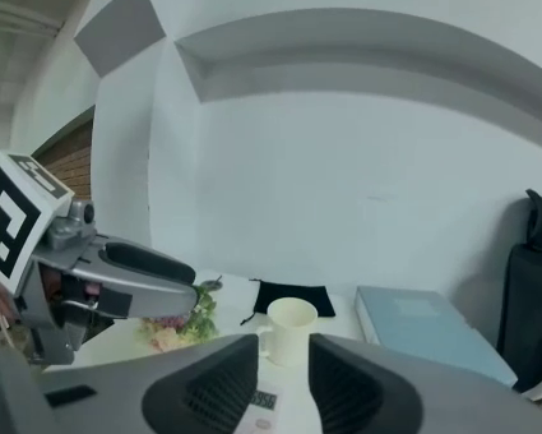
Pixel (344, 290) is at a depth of 0.542 m.
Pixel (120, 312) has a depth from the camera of 0.110 m.
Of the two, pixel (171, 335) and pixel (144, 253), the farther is pixel (171, 335).
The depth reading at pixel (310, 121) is 0.523 m.
